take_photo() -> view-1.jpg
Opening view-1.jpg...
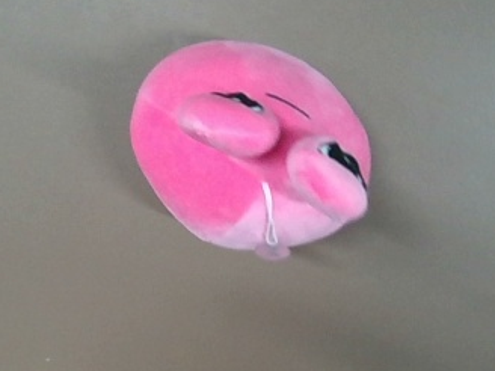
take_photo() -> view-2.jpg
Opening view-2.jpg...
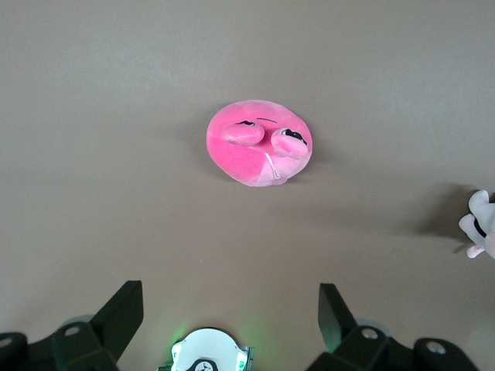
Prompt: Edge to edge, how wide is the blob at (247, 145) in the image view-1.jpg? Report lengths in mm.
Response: Maybe 152 millimeters.

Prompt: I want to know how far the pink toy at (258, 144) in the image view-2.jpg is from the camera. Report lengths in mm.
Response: 457 millimeters or so.

